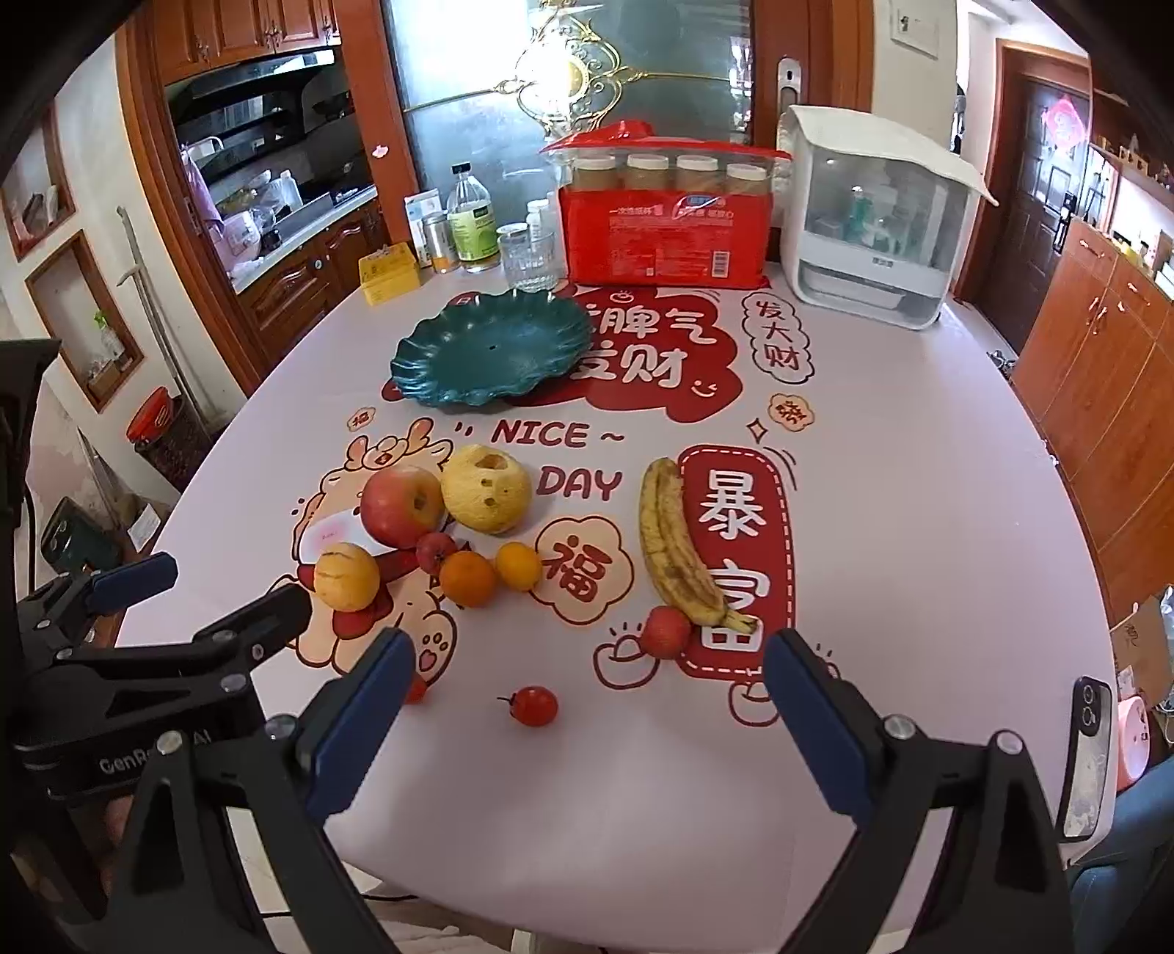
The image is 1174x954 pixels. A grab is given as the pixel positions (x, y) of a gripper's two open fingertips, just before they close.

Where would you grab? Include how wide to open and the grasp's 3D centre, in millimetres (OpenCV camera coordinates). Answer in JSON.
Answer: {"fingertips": [[437, 517], [541, 473]], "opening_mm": 88, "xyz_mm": [-77, -8, 341]}

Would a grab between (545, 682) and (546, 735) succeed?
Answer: Yes

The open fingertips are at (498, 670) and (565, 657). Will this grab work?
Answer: No

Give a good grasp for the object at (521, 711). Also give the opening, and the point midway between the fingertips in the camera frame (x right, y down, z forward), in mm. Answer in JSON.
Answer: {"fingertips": [[510, 735], [564, 683]], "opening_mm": 49, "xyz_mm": [-33, 130, 264]}

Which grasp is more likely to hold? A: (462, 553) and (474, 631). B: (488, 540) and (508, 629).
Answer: A

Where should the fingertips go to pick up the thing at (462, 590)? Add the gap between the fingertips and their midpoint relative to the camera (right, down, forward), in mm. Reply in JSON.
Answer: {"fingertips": [[443, 609], [542, 550]], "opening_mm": 86, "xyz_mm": [-70, 55, 319]}

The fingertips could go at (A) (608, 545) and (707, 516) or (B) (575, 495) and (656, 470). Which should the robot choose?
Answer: A

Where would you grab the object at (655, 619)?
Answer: [[628, 571], [701, 545]]

